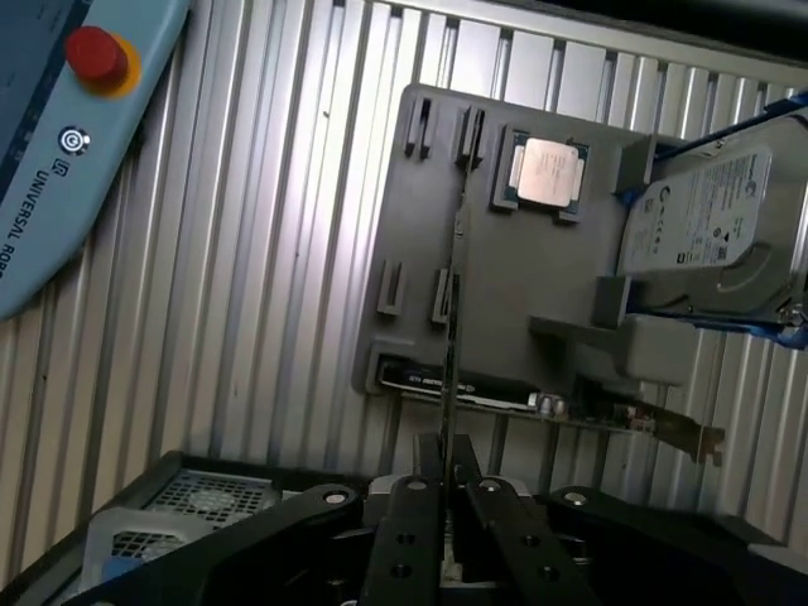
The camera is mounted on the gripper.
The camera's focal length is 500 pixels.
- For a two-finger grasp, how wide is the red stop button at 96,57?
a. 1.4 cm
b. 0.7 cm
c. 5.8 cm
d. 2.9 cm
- d
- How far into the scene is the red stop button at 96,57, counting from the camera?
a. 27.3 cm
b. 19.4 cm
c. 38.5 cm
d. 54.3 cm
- a
